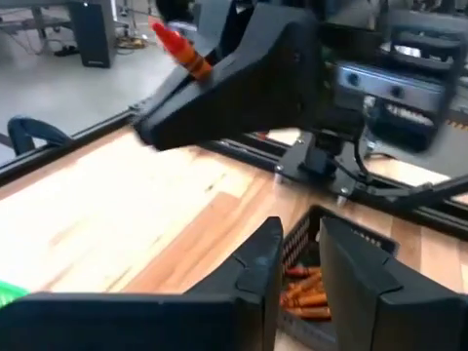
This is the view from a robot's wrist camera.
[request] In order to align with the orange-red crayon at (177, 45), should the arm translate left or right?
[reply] Left.
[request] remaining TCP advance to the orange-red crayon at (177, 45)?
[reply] 3.2 centimeters.
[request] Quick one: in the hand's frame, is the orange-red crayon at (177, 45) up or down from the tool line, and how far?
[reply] Up 6.2 centimeters.
